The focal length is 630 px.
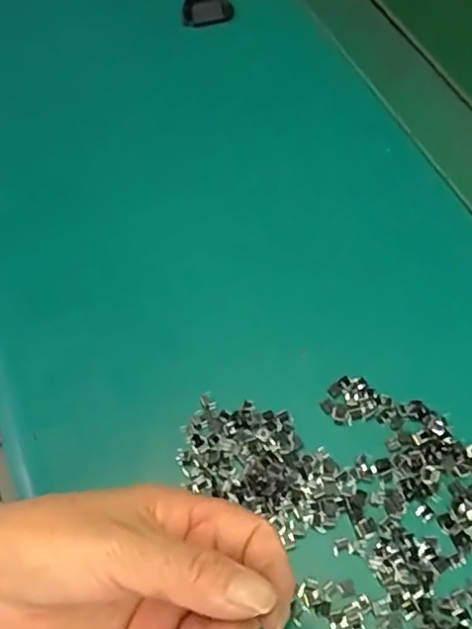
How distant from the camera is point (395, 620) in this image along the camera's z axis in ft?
0.873

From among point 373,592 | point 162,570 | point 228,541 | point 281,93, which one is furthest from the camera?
point 281,93

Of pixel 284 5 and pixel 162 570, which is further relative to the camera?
pixel 284 5

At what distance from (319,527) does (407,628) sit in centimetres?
5.8

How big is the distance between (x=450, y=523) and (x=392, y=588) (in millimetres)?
43

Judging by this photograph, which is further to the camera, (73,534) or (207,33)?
(207,33)

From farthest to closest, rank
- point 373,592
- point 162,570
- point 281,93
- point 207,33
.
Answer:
point 281,93, point 207,33, point 373,592, point 162,570

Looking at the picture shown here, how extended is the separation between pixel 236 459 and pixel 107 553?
0.345 ft

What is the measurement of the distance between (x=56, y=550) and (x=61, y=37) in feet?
2.514

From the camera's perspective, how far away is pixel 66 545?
21.9 centimetres

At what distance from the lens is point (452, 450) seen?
30.3cm

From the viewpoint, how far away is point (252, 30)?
532 mm

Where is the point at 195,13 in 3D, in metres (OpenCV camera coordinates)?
(-0.031, -0.232, 0.502)

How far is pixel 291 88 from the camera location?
0.576 metres

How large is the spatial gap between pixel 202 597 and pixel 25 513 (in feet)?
0.246

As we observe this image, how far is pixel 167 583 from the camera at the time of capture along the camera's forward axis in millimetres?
214

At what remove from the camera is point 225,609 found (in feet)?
0.702

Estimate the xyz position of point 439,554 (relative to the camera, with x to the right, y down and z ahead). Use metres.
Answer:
(0.095, 0.111, 0.280)

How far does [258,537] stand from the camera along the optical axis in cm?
24.4

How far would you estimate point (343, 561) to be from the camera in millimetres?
283

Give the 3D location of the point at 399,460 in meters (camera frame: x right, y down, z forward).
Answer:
(0.081, 0.073, 0.304)

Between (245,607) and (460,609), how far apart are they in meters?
0.111

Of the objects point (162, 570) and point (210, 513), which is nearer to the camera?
point (162, 570)
